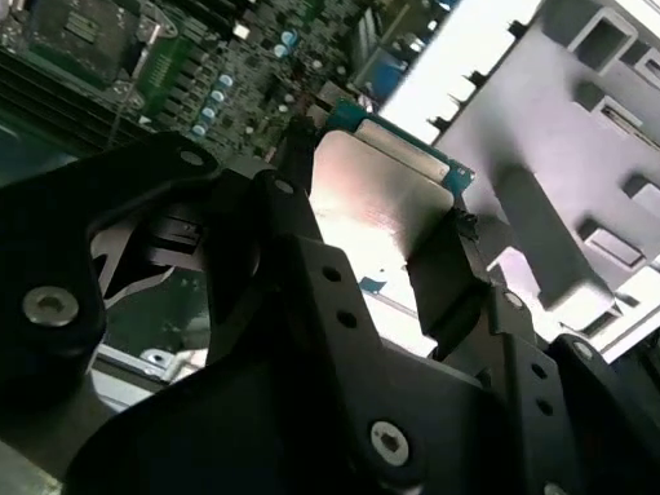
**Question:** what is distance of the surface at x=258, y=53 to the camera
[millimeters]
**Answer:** Depth: 322 mm.

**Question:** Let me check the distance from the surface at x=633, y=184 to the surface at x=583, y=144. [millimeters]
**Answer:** roughly 54 mm

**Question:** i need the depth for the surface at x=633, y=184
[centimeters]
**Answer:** Somewhere near 38.2 cm.

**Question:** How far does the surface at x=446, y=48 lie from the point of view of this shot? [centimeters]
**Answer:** Roughly 17.5 cm.

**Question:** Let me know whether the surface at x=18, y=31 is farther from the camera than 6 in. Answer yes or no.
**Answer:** Yes.

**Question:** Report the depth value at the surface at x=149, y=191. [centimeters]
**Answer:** Roughly 9.1 cm.

